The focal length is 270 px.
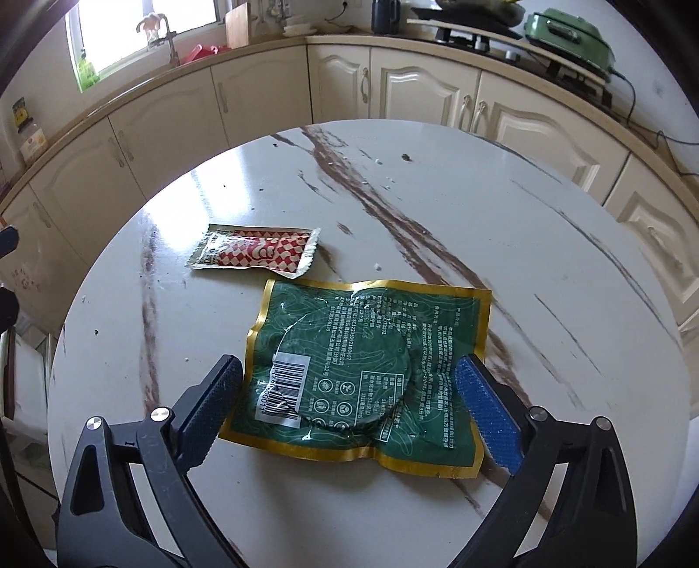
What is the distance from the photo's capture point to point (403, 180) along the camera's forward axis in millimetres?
212

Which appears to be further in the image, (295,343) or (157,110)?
(157,110)

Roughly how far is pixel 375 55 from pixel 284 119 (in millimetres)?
592

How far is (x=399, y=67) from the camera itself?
0.65m

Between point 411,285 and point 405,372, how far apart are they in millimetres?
43

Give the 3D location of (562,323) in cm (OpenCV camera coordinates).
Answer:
(13.8, 2.6, 13.1)

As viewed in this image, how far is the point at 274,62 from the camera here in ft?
2.80

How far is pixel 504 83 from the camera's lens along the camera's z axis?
0.44 m

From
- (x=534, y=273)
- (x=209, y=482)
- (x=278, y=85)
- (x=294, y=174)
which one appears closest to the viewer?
(x=209, y=482)

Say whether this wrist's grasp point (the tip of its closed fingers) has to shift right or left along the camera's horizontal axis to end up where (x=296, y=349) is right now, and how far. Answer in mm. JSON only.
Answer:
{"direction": "left", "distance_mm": 22}

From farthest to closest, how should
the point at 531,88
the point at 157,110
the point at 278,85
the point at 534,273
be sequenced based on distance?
the point at 278,85, the point at 157,110, the point at 531,88, the point at 534,273

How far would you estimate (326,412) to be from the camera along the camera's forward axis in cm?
9.7

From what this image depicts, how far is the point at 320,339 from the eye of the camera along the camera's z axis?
0.374 feet

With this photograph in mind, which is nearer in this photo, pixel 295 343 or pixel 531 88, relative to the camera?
pixel 295 343

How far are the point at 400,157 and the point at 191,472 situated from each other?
0.939 feet

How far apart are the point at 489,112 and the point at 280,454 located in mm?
790

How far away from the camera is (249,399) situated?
0.10m

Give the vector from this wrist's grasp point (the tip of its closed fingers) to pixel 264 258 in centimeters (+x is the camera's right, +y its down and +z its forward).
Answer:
(-5.1, -5.1, 2.9)

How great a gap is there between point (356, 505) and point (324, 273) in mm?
124

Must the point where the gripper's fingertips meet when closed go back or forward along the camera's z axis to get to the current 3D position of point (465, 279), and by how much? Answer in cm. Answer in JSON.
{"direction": "forward", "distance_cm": 2.3}

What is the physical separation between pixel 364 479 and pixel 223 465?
0.07 meters

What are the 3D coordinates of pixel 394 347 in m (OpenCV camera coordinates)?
(0.020, 0.027, 0.110)

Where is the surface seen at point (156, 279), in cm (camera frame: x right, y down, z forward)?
(-13.5, -0.2, 15.7)

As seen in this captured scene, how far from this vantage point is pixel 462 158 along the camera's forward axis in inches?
9.43

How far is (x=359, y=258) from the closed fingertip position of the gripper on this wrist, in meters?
0.06

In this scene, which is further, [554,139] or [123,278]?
[554,139]

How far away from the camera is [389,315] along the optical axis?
120mm
